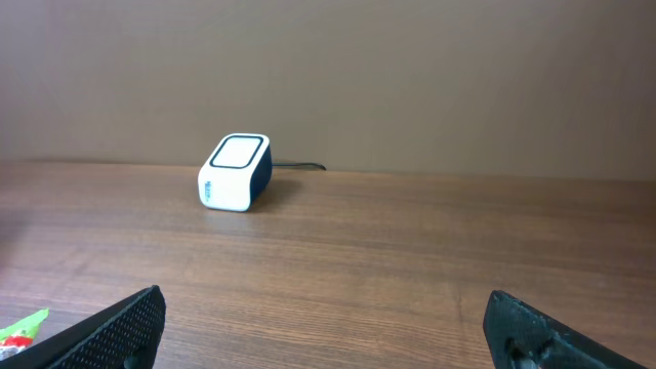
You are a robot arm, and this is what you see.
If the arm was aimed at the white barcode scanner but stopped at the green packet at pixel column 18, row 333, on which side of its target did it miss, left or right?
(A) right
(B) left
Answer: (B)
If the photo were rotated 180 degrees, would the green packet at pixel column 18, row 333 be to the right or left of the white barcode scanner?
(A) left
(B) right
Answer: (B)
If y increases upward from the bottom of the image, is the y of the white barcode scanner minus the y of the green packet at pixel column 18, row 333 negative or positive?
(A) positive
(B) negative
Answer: (A)
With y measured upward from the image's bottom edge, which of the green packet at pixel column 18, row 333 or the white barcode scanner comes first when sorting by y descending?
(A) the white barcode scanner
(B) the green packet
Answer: (A)
